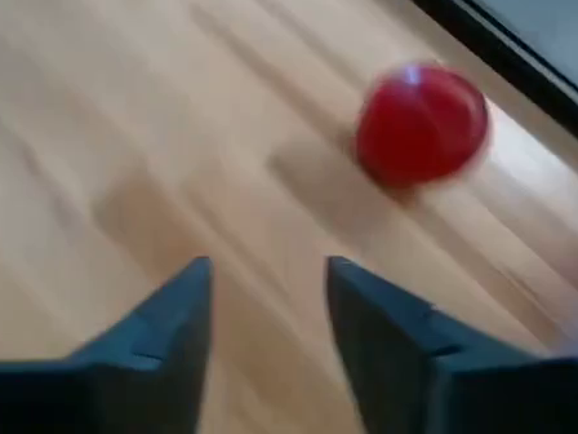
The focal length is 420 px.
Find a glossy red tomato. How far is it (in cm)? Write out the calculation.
Location: (423, 125)
Edges: (422, 65), (422, 181)
Size in the image = 181 - 65 = 116 px
Physical size ≈ 6.1 cm
Distance from the camera = focal length × physical size / size in the image = 420 × 6.1 / 116 = 22.1 cm
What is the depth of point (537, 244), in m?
0.255
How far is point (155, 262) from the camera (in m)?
0.217
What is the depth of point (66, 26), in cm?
25.7
